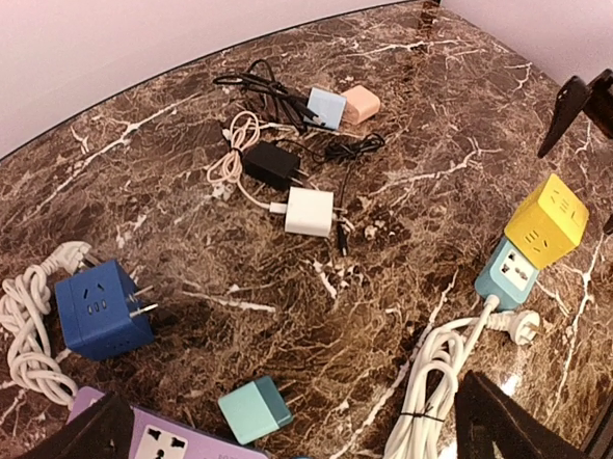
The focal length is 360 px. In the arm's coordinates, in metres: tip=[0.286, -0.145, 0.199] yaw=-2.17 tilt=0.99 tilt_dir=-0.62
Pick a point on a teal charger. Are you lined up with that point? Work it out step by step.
Teal charger: pixel (256, 410)
Going straight down, the gripper lands at: (272, 423)
Offset right in the image ≈ -0.011 m
Offset up in the image ≈ 0.009 m
Image right, in the arm's axes = (cos(yaw), sin(yaw)) = (cos(-2.17), sin(-2.17)) = (-0.564, -0.826)
Image up, in the arm's axes = (-sin(yaw), cos(yaw)) = (0.826, -0.564)
Move = offset right × image right + offset up × image up = -0.011 × (-0.564, -0.826) + 0.009 × (0.826, -0.564) = (0.014, 0.004) m
Target = tip + move = (0.286, -0.145) + (0.014, 0.004) = (0.300, -0.141) m
Distance to move = √(0.014² + 0.004²) = 0.015 m
Lined up (within 0.02 m)? 0.015 < 0.02, so yes
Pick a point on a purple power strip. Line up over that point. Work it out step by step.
Purple power strip: pixel (166, 447)
Going straight down, the gripper lands at: (272, 423)
Offset right in the image ≈ -0.077 m
Offset up in the image ≈ -0.022 m
Image right, in the arm's axes = (cos(yaw), sin(yaw)) = (cos(-2.17), sin(-2.17)) = (-0.564, -0.826)
Image up, in the arm's axes = (-sin(yaw), cos(yaw)) = (0.826, -0.564)
Move = offset right × image right + offset up × image up = -0.077 × (-0.564, -0.826) + (-0.022) × (0.826, -0.564) = (0.025, 0.076) m
Target = tip + move = (0.286, -0.145) + (0.025, 0.076) = (0.311, -0.069) m
Distance to move = √(0.025² + 0.076²) = 0.080 m
Lined up before moving (within 0.02 m)? 0.080 ≥ 0.02, so no
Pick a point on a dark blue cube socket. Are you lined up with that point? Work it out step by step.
Dark blue cube socket: pixel (97, 301)
Going straight down, the gripper lands at: (272, 423)
Offset right in the image ≈ -0.133 m
Offset up in the image ≈ 0.079 m
Image right, in the arm's axes = (cos(yaw), sin(yaw)) = (cos(-2.17), sin(-2.17)) = (-0.564, -0.826)
Image up, in the arm's axes = (-sin(yaw), cos(yaw)) = (0.826, -0.564)
Move = offset right × image right + offset up × image up = -0.133 × (-0.564, -0.826) + 0.079 × (0.826, -0.564) = (0.140, 0.065) m
Target = tip + move = (0.286, -0.145) + (0.140, 0.065) = (0.426, -0.080) m
Distance to move = √(0.140² + 0.065²) = 0.154 m
Lined up (within 0.02 m)? 0.154 ≥ 0.02, so no
